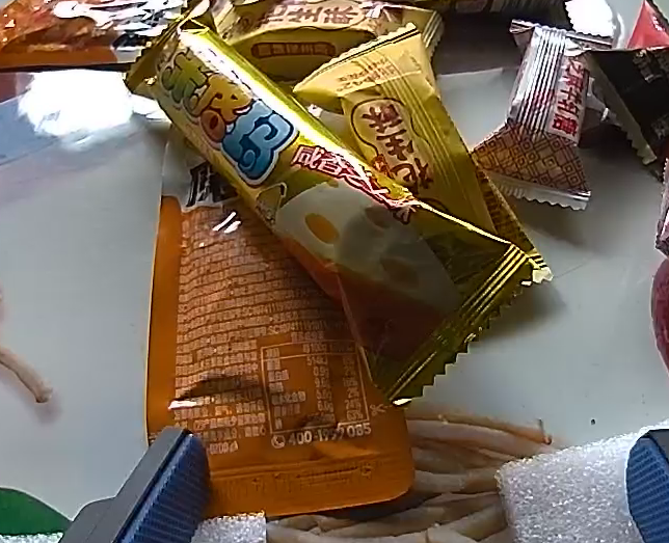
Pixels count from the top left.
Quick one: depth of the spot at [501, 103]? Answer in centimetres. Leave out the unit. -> 18.5
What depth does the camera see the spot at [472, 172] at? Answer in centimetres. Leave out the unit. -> 14.3
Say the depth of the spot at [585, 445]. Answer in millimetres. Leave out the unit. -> 122
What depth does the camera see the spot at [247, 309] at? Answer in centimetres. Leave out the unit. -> 13.8
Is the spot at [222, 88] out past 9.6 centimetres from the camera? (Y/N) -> Y.
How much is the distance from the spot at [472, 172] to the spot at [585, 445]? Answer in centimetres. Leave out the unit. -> 6.6
